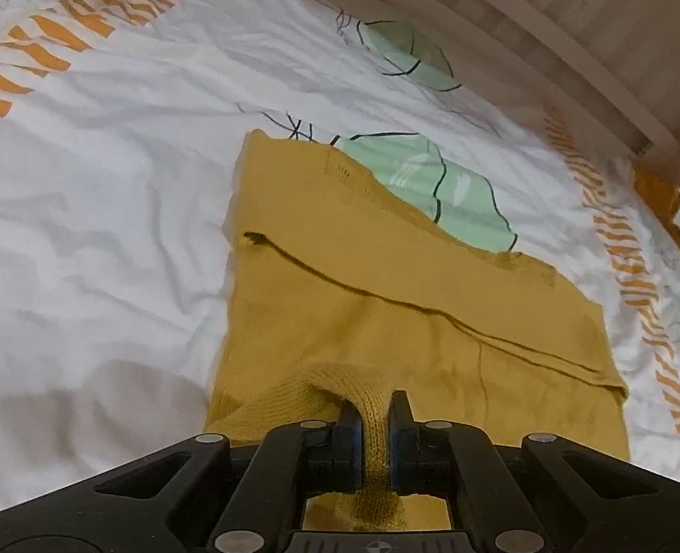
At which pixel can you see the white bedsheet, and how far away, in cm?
[97, 187], 26.5 cm

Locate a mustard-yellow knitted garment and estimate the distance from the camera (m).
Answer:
(384, 302), 0.333 m

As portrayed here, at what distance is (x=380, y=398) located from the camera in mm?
128

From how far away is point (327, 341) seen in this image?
0.283 m

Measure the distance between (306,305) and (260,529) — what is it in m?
0.232

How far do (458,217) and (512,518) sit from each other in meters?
0.435

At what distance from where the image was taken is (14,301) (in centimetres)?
19.5

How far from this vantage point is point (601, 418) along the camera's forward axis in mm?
368

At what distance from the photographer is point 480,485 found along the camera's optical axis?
73 millimetres

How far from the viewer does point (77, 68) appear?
331 millimetres

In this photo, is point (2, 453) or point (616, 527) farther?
point (2, 453)

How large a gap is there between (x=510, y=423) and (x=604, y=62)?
3.828ft

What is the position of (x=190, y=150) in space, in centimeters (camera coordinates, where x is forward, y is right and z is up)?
(33.9, -11.4, 9.5)

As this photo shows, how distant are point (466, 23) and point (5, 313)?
3.668ft

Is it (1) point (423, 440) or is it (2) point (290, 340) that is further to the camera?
(2) point (290, 340)

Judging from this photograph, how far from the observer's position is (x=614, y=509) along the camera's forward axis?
0.199 feet

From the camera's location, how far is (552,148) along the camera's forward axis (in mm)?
886

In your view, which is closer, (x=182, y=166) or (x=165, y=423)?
(x=165, y=423)

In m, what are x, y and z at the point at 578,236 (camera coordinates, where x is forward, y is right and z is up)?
(0.663, 0.365, 0.064)
